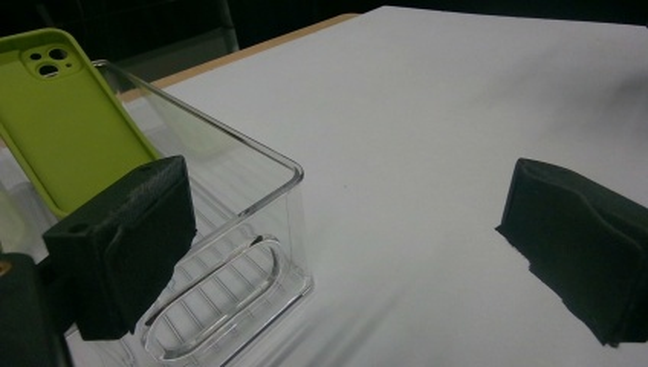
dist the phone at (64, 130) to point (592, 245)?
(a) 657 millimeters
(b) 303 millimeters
b

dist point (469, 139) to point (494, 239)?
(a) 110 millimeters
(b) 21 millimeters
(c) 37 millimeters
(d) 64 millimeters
a

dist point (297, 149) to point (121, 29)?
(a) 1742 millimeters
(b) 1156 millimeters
a

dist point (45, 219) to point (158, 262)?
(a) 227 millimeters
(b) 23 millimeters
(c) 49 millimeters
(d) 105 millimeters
a

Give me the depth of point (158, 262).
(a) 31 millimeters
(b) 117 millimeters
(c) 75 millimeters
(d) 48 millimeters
c

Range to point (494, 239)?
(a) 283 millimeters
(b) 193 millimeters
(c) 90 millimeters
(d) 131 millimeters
b

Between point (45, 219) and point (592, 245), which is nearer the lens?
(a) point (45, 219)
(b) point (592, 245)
b

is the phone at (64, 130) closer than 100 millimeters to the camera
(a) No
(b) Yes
a

